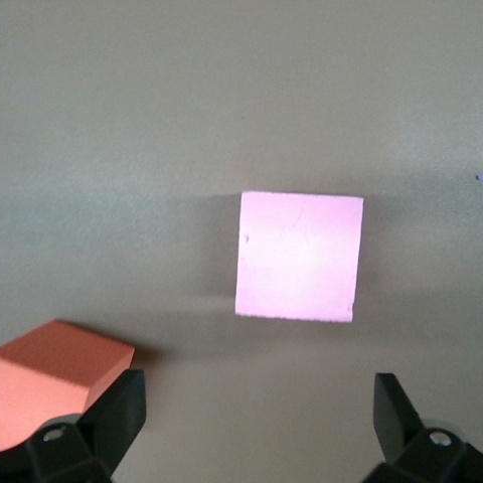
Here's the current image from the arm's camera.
**How much reach is still needed along the approach axis to get level with the pink block at <300, 256>, in cm? Roughly is fine.**
4 centimeters

**How much reach is still needed along the approach axis to get level with the orange block at <48, 383>, in cm? Roughly is fine.**
4 centimeters

**What direction, left or right, puts the gripper in line with the pink block at <300, 256>?**
Right

**State the lateral offset of the orange block at <48, 383> with respect to the gripper tips. (Unit: cm) Roughly is fine.**
Left 11 centimeters

